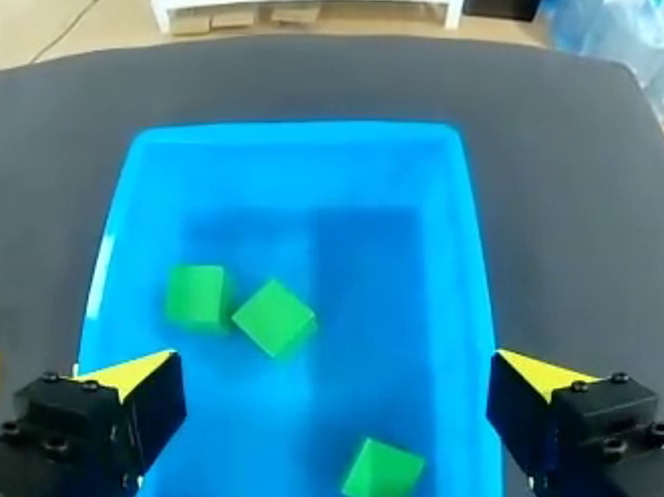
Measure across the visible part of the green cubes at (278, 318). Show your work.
Actual span ≈ 3.1 cm
Endpoints: (253, 344), (299, 298)
Apparent span = √((299 − 253)² + (344 − 298)²) = 65 px
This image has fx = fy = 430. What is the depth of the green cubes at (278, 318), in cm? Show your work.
Distance = focal length × actual span ÷ apparent span = 430 × 3.1 ÷ 65 = 20.5 cm
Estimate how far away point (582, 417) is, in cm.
6.9
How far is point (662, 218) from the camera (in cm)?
26.7
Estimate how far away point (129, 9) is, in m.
1.54
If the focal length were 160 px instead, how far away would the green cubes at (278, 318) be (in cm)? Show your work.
Distance = focal length × actual span ÷ apparent span = 160 × 3.1 ÷ 65 = 7.6 cm
